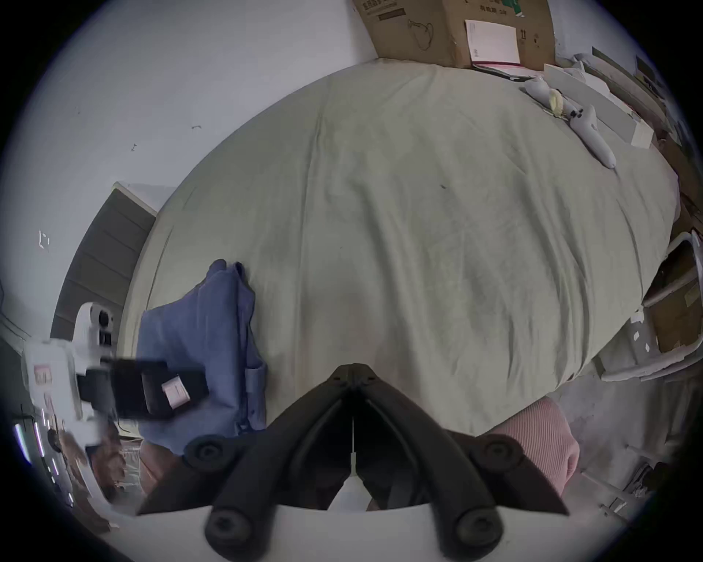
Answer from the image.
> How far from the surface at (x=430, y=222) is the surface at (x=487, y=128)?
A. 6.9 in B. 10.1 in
A. 6.9 in
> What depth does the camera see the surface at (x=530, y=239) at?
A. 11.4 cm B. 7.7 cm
A. 11.4 cm
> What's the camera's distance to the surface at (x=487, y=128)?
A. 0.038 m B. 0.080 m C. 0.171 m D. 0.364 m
C. 0.171 m
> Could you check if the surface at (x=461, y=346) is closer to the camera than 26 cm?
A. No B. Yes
B. Yes
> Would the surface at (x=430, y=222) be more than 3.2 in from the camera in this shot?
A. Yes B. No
A. Yes
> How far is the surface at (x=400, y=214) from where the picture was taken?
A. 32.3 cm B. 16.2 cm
B. 16.2 cm
